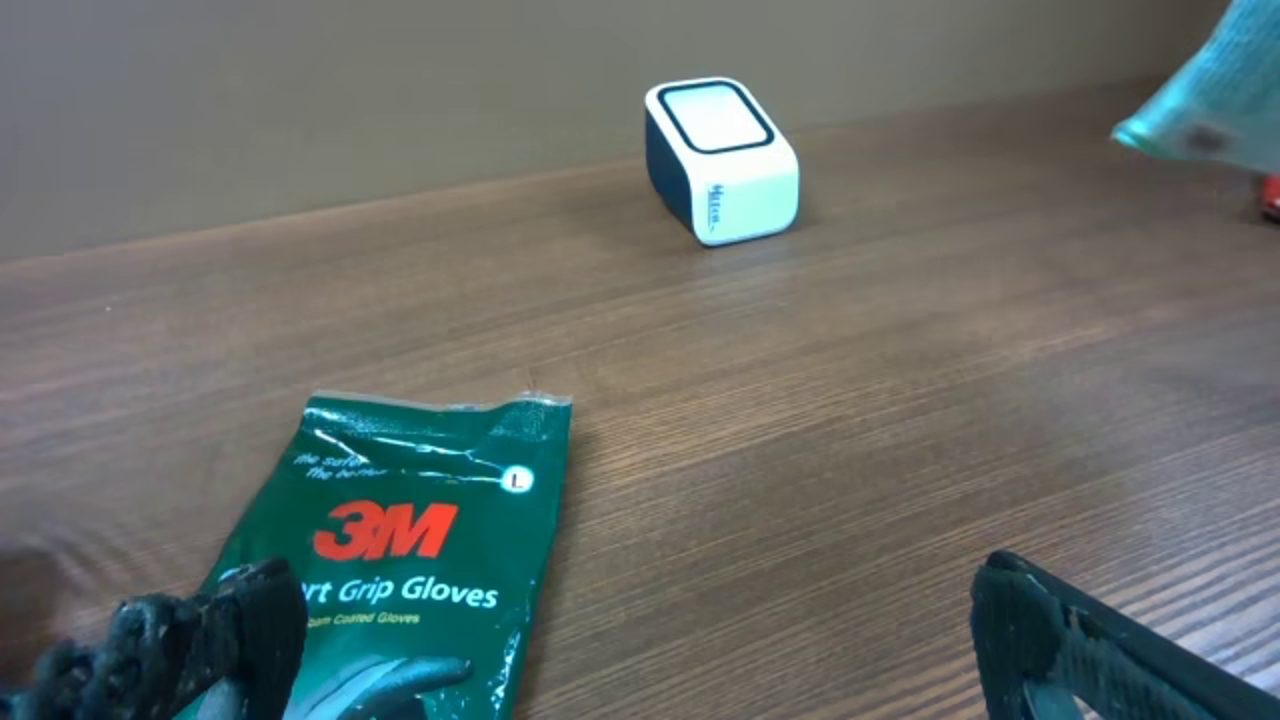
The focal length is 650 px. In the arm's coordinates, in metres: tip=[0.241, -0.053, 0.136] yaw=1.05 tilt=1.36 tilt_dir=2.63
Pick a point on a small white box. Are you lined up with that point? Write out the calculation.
Small white box: pixel (723, 161)
Spot straight below the gripper: below the picture
Gap right in the picture ≈ 0.052 m
Gap up in the picture ≈ 0.398 m
Picture right, in the arm's axes = (cos(yaw), sin(yaw)) = (cos(1.05), sin(1.05)) = (0.498, 0.867)
Picture up, in the arm's axes = (-sin(yaw), cos(yaw)) = (-0.867, 0.498)
Move = gap right · picture right + gap up · picture up = 0.052 · (0.498, 0.867) + 0.398 · (-0.867, 0.498) = (-0.319, 0.243) m
Goal = tip + move = (0.241, -0.053) + (-0.319, 0.243) = (-0.078, 0.190) m
Length of the move = √((-0.319)² + 0.243²) = 0.401 m
Lined up (within 0.02 m)? 0.401 ≥ 0.02, so no
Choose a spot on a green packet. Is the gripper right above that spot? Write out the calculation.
Green packet: pixel (407, 503)
Spot straight below the gripper: below the picture
Gap right in the picture ≈ -0.105 m
Gap up in the picture ≈ 0.127 m
Picture right, in the arm's axes = (cos(yaw), sin(yaw)) = (cos(1.05), sin(1.05)) = (0.498, 0.867)
Picture up, in the arm's axes = (-sin(yaw), cos(yaw)) = (-0.867, 0.498)
Move = gap right · picture right + gap up · picture up = -0.105 · (0.498, 0.867) + 0.127 · (-0.867, 0.498) = (-0.162, -0.028) m
Goal = tip + move = (0.241, -0.053) + (-0.162, -0.028) = (0.079, -0.081) m
Length of the move = √((-0.162)² + (-0.028)²) = 0.164 m
Lined up (within 0.02 m)? 0.164 ≥ 0.02, so no
